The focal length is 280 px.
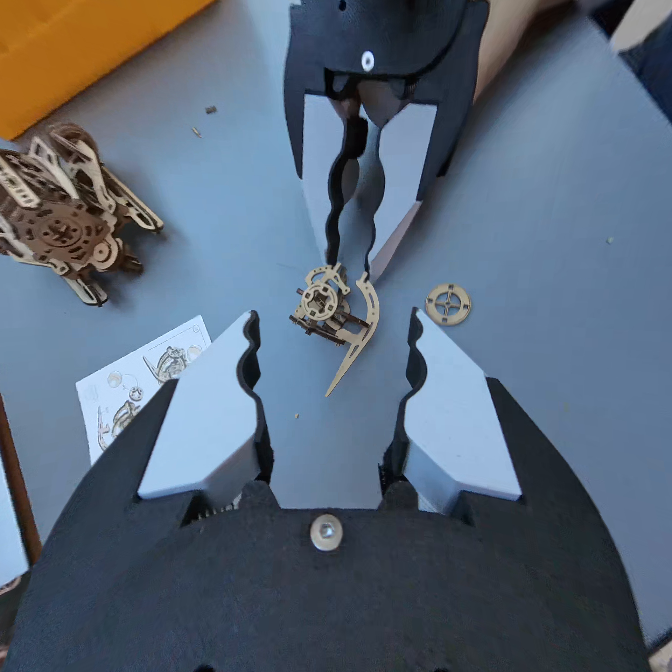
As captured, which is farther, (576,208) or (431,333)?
(576,208)

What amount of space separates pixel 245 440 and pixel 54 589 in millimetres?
38

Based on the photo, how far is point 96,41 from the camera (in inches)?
9.81

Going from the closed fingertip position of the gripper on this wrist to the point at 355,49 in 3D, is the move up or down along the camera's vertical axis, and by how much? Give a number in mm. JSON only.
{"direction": "up", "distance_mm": 115}

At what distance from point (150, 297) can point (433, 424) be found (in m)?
0.264

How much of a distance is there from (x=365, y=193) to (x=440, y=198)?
5.6cm

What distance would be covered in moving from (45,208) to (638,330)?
0.389 m

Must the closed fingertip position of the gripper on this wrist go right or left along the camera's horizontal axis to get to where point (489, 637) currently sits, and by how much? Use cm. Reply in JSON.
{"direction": "right", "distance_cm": 2.2}

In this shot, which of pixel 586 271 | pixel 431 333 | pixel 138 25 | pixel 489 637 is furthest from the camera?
pixel 138 25

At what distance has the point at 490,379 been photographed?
0.292 feet

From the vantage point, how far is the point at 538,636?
0.039 metres

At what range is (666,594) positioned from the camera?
0.537 feet

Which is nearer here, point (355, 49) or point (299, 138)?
point (355, 49)

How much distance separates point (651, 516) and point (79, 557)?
270 millimetres

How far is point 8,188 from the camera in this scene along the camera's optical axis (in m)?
0.182

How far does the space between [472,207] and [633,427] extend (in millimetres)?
172

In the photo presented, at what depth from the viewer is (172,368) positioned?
0.780 ft

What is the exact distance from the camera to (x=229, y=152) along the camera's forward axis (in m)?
0.243

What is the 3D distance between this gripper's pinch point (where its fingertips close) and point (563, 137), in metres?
0.201

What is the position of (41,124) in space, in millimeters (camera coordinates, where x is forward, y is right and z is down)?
(290, -303, -217)

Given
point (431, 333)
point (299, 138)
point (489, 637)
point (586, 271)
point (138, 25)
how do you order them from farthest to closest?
point (138, 25), point (586, 271), point (299, 138), point (431, 333), point (489, 637)

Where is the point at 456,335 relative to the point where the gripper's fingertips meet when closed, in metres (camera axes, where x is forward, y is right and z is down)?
(0.044, 0.084, 0.014)

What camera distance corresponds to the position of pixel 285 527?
5.1cm

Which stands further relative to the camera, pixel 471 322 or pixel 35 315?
pixel 35 315

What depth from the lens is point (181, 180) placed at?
25.1 cm

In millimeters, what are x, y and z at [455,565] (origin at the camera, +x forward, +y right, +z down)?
(46, 20, 37)

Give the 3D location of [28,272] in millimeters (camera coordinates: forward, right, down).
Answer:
(278, -303, -63)
